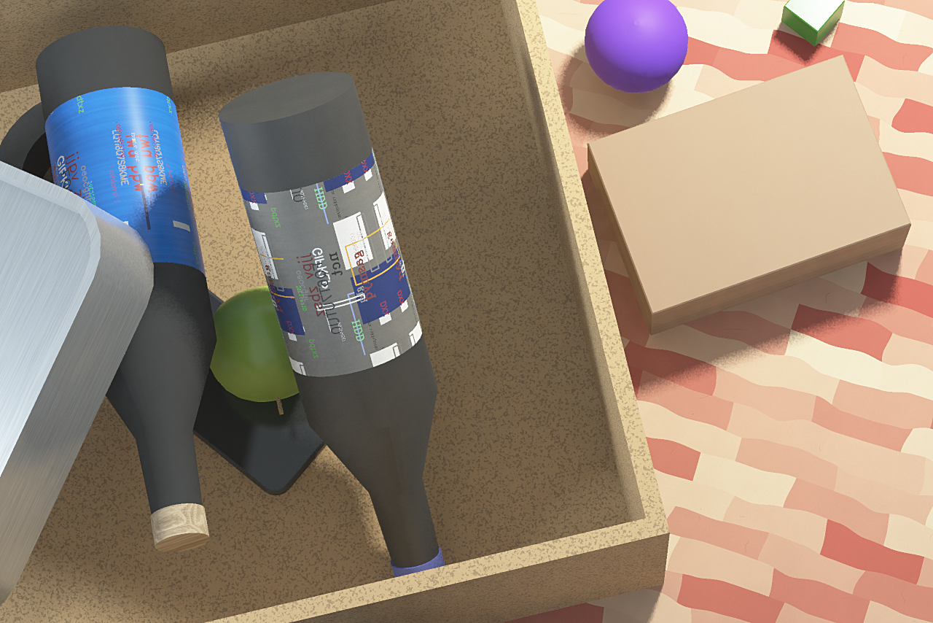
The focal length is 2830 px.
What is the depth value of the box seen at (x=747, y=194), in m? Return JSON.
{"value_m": 1.65}
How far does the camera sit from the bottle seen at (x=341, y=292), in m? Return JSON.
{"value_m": 1.54}
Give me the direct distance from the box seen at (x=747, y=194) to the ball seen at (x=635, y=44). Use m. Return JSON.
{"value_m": 0.11}
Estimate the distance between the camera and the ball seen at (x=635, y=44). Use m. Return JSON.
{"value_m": 1.67}
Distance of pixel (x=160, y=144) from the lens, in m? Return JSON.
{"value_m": 1.60}
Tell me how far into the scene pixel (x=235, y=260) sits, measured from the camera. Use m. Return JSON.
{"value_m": 1.71}
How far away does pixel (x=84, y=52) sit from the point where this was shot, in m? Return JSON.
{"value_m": 1.61}
